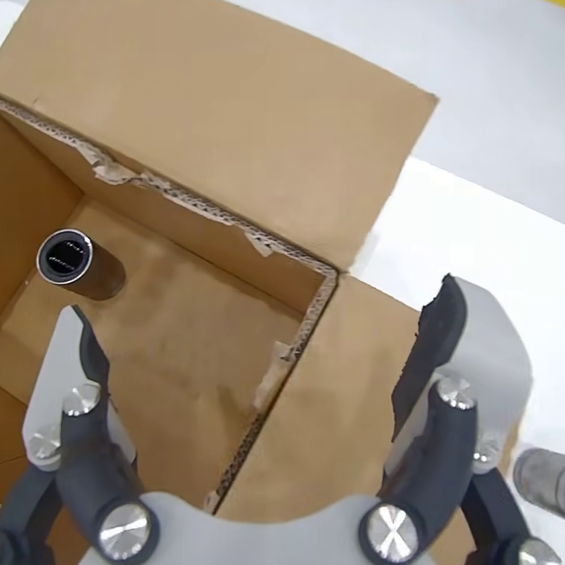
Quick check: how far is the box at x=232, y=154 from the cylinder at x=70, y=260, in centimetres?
20.9
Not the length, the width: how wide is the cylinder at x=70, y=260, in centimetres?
4.6
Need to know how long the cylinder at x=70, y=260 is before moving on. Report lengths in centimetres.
7.8
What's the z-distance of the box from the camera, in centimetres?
21.7
